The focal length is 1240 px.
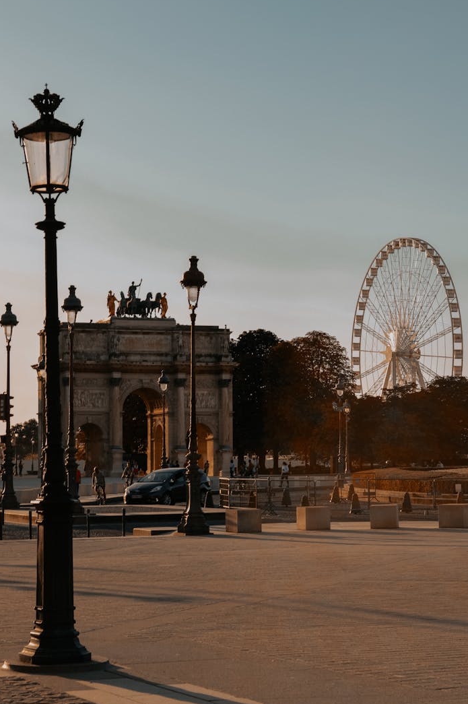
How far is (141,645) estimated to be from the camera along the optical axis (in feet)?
40.4

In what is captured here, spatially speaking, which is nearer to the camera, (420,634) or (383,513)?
(420,634)

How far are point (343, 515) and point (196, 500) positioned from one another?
1181cm

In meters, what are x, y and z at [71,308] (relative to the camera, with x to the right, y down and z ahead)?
(-5.07, -1.34, 38.72)

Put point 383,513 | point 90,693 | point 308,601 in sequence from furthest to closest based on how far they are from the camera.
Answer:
point 383,513 → point 308,601 → point 90,693

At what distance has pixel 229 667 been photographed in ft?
35.9

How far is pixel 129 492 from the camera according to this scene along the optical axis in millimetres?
49454

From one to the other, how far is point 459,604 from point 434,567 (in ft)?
16.6

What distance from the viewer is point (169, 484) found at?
49.0m

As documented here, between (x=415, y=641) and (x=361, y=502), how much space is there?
126 feet

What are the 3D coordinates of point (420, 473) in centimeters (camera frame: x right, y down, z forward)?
(873, 567, 5793)

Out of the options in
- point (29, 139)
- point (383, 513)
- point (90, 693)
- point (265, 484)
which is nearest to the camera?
point (90, 693)

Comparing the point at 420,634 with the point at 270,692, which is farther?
the point at 420,634

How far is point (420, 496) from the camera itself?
1833 inches

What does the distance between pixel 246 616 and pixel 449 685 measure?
15.5 feet

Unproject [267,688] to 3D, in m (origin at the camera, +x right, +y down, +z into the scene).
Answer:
(0.27, 2.69, 9.87)

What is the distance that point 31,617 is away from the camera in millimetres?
14429

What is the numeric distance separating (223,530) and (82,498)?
32466 mm

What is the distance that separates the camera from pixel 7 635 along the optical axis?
42.4 ft

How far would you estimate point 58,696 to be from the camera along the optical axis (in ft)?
30.9

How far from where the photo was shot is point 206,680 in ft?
33.8

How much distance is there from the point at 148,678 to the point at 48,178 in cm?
473

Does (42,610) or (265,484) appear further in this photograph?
(265,484)
